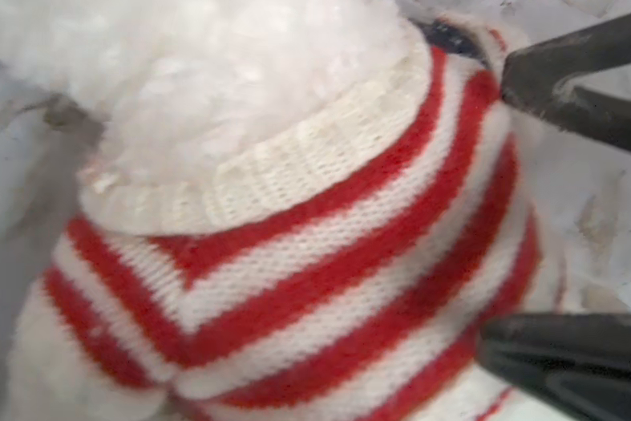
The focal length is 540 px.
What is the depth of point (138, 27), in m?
0.129
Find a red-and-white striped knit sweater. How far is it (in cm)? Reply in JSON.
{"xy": [292, 325], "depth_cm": 11.9}
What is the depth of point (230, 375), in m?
0.122
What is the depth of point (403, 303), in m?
0.124
